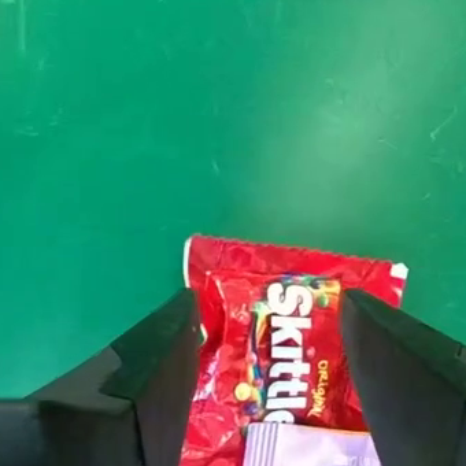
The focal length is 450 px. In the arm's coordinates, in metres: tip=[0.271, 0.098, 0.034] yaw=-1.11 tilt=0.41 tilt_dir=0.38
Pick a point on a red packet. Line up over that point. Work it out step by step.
Red packet: at (281, 347)
Going straight down, the gripper lands at: (266, 302)
Offset right in the image ≈ 0.004 m
Offset up in the image ≈ -0.014 m
Image right, in the arm's axes = (cos(yaw), sin(yaw)) = (cos(-1.11), sin(-1.11)) = (0.445, -0.896)
Image up, in the arm's axes = (-sin(yaw), cos(yaw)) = (0.896, 0.445)
Move = offset right × image right + offset up × image up = 0.004 × (0.445, -0.896) + (-0.014) × (0.896, 0.445) = (-0.011, -0.010) m
Target = tip + move = (0.271, 0.098) + (-0.011, -0.010) = (0.260, 0.088) m
Length of the move = √((-0.011)² + (-0.010)²) = 0.015 m
Lined up to begin with (within 0.02 m)? 0.015 < 0.02, so yes
